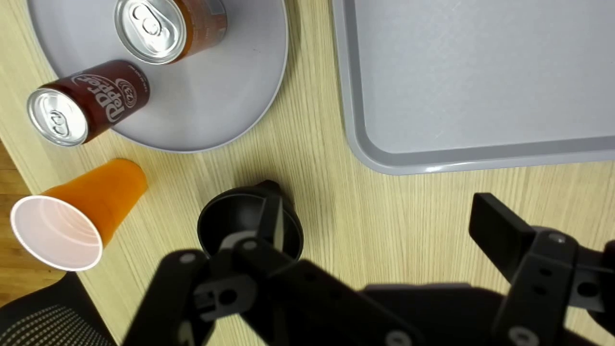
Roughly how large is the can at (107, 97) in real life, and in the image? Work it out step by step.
Actual size ≈ 11.1 cm
Edges: (34, 125), (148, 83)
Size in the image = sqrt((148 - 34)^2 + (125 - 83)^2) = 121 px
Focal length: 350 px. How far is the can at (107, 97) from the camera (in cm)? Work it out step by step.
Depth = focal length * actual size / size in the image = 350 * 11.1 / 121 = 32.1 cm
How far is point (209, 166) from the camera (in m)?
0.43
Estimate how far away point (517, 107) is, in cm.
35.4
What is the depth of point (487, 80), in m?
0.34
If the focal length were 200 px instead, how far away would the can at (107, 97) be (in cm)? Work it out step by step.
Depth = focal length * actual size / size in the image = 200 * 11.1 / 121 = 18.3 cm
